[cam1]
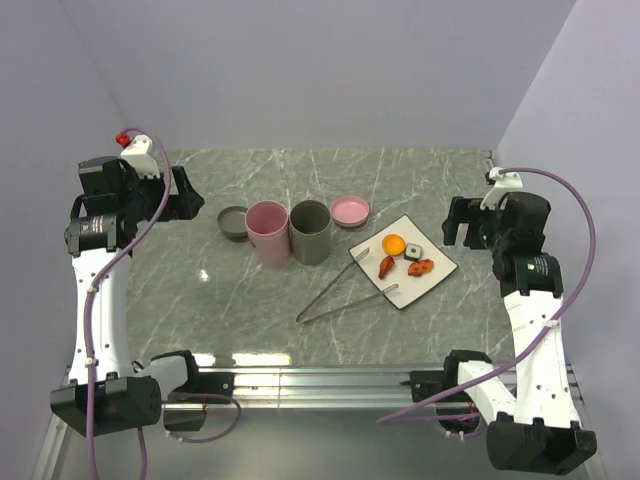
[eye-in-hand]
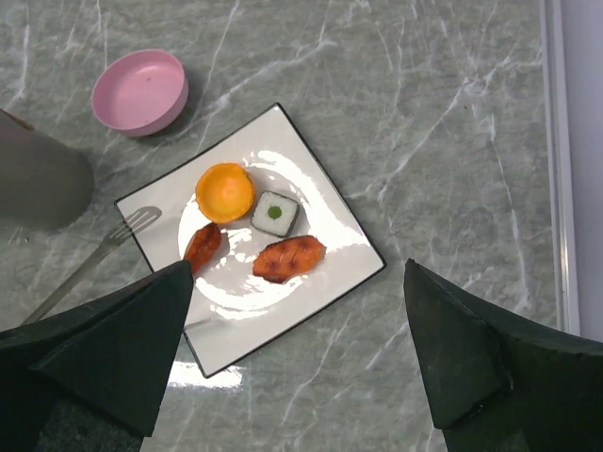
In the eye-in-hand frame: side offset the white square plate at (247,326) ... left by 58 millimetres
